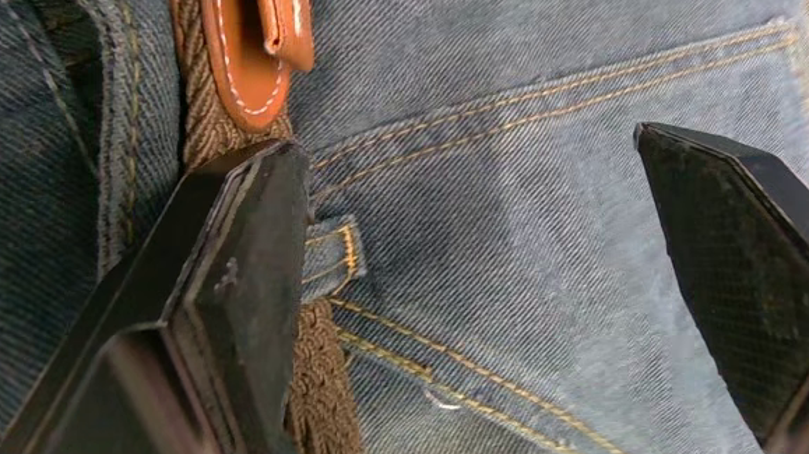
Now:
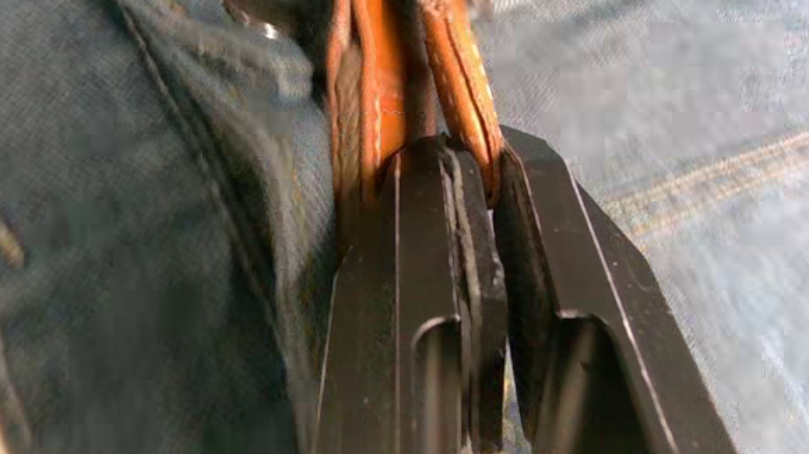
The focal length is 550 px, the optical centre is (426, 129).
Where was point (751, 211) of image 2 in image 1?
[618, 117]
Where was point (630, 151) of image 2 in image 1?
[500, 54]
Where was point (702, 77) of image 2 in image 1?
out of view
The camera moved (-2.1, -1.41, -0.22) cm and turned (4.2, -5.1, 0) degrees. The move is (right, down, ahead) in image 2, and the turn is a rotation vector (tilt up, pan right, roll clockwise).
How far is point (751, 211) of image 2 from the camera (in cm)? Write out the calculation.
Match in image 1: (618, 117)
Lens distortion: small
Without the rotation = (618, 117) rotated by (-4.2, 5.1, 0) degrees = (675, 158)
Shift in x = 675 - 751 = -76 px
Pixels from centre = 675 - 426 = 249 px
Depth = (focal length · move right - pixels from centre · move ahead) / shift = (550 · (-2.1) - 249 · (-0.22)) / (-76) = (-1155 - (-54.78)) / (-76) = -1100.22 / (-76) = 14.5 cm
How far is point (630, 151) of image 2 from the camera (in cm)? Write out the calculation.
Match in image 1: (500, 54)
Lens distortion: small
Without the rotation = (500, 54) rotated by (-4.2, 5.1, 0) degrees = (550, 94)
Shift in x = 550 - 630 = -80 px
Pixels from centre = 550 - 426 = 124 px
Depth = (focal length · move right - pixels from centre · move ahead) / shift = (550 · (-2.1) - 124 · (-0.22)) / (-80) = (-1155 - (-27.28)) / (-80) = -1127.72 / (-80) = 14.1 cm
